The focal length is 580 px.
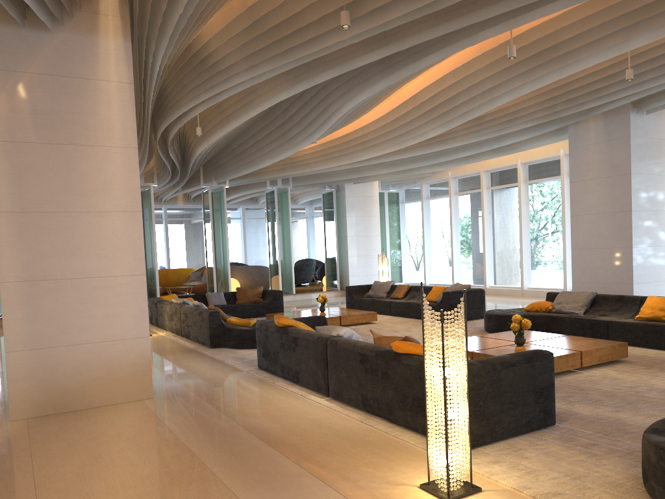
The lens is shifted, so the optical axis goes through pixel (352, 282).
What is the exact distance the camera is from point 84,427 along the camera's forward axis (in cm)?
489

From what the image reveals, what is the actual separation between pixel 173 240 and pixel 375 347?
19584mm

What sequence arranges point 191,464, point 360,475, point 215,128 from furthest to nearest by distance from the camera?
point 215,128, point 191,464, point 360,475

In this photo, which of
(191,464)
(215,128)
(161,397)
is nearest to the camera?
(191,464)

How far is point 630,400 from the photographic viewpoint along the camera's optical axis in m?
4.91

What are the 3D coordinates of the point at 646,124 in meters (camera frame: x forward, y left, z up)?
(9.92, -5.07, 2.73)

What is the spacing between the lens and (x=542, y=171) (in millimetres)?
14639

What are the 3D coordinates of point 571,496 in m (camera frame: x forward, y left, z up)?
(3.11, -1.18, -1.15)

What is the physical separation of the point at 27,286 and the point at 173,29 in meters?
2.90

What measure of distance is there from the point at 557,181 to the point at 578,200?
384cm

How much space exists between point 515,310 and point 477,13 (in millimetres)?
5180

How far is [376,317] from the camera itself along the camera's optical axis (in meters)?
10.9

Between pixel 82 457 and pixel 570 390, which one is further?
pixel 570 390

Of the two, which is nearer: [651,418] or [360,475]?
[360,475]

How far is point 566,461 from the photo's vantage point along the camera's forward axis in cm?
360

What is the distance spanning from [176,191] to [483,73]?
1324 centimetres

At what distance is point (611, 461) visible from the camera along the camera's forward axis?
11.7 feet

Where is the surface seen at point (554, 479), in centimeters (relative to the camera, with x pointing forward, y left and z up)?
(333, -117, -114)

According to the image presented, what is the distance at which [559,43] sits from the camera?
7.01m

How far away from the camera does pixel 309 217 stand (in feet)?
84.1

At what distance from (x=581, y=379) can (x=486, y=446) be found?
88.7 inches

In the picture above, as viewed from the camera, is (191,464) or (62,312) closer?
(191,464)

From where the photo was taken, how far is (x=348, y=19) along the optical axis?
5.40 metres
